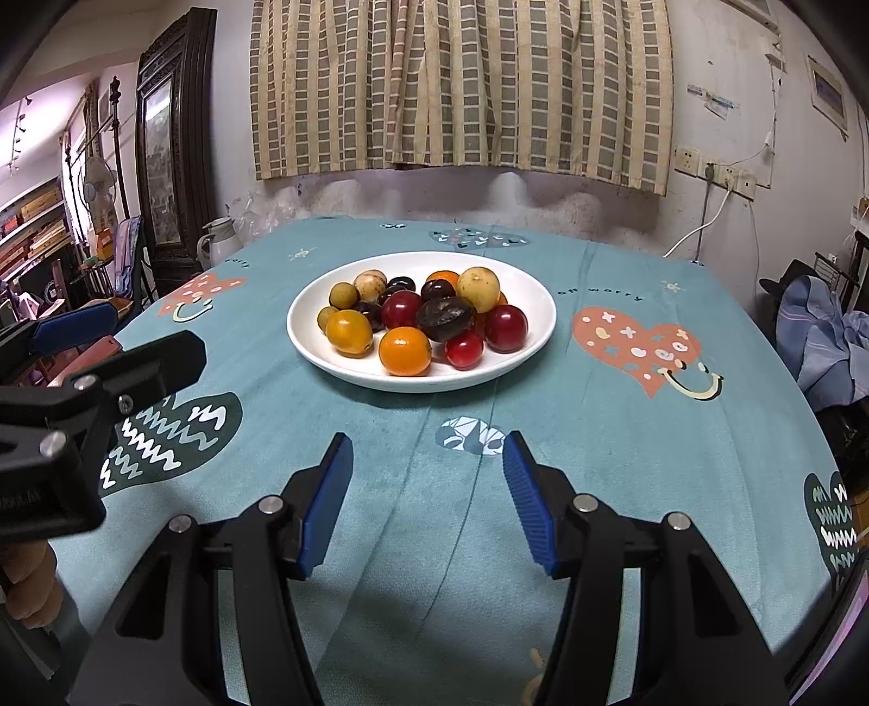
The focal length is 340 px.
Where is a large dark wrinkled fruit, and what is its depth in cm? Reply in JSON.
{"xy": [441, 320], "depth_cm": 25.0}
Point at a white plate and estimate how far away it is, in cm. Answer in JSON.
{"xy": [523, 290], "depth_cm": 34.7}
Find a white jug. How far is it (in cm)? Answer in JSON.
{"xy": [221, 239], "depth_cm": 86.6}
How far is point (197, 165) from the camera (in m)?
1.045
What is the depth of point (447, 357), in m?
0.265
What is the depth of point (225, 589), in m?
0.124
